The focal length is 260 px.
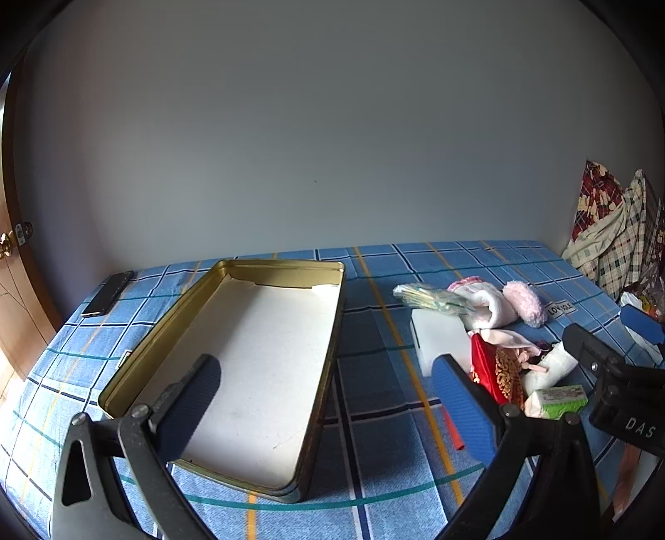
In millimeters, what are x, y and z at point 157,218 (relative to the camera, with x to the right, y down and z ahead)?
(-342, -135, 426)

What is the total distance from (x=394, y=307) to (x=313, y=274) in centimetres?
12.1

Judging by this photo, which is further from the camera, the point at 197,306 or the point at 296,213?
the point at 296,213

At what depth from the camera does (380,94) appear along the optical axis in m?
0.353

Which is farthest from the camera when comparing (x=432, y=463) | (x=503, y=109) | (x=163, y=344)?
(x=503, y=109)

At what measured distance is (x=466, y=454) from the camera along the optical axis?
0.497 feet

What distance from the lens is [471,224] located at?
19.76 inches

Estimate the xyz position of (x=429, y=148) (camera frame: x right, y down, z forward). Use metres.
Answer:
(0.204, -0.264, 0.412)

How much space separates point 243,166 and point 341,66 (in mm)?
257

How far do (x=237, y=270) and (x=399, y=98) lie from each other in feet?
1.367

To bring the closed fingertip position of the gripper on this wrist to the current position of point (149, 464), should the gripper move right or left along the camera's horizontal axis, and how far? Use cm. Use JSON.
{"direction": "left", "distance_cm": 4.5}

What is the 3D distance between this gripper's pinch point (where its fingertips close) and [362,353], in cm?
14.7

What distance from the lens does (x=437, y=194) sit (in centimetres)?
46.3

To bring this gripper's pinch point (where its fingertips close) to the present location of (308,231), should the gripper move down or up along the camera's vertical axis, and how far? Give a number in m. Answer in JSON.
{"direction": "up", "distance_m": 0.136}

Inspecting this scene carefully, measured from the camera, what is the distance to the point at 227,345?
273 millimetres

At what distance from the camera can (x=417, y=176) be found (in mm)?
441

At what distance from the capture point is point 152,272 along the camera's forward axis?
455mm

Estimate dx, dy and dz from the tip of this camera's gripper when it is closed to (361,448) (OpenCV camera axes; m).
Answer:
(0.030, 0.099, 0.043)

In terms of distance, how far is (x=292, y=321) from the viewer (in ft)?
1.011

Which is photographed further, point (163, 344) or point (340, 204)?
point (340, 204)

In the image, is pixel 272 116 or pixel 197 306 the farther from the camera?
pixel 272 116

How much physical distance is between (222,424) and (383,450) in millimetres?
139

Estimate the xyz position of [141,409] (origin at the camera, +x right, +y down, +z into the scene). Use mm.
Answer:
(-62, 42, 61)

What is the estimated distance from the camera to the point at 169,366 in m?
0.239

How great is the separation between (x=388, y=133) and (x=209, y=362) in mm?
460

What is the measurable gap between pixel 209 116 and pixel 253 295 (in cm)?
33.0

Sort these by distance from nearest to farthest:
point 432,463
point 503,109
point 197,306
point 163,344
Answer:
point 432,463 → point 163,344 → point 197,306 → point 503,109
